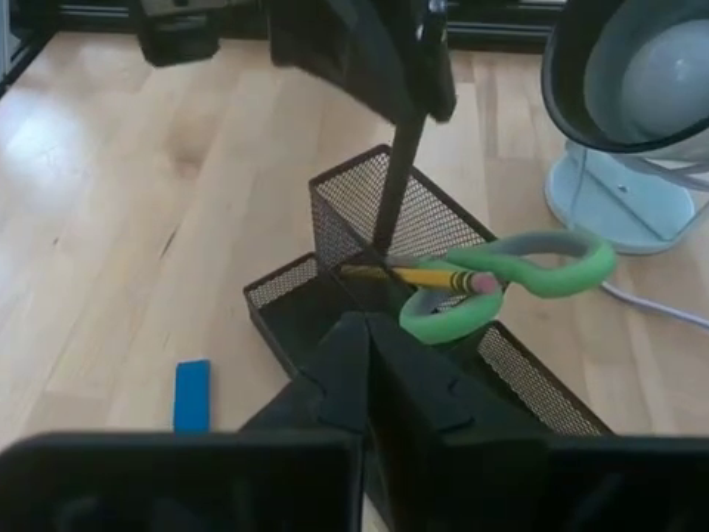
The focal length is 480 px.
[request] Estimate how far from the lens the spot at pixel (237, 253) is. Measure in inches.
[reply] 13.7
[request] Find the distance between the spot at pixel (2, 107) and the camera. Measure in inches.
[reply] 17.6
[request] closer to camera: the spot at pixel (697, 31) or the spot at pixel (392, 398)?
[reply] spot at pixel (392, 398)
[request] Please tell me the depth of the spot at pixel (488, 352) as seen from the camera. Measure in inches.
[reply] 11.5
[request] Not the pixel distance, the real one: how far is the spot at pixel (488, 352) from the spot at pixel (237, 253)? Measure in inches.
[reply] 7.3
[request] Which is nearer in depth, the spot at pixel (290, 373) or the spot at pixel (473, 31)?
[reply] spot at pixel (290, 373)
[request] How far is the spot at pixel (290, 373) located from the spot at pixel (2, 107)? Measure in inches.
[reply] 16.3
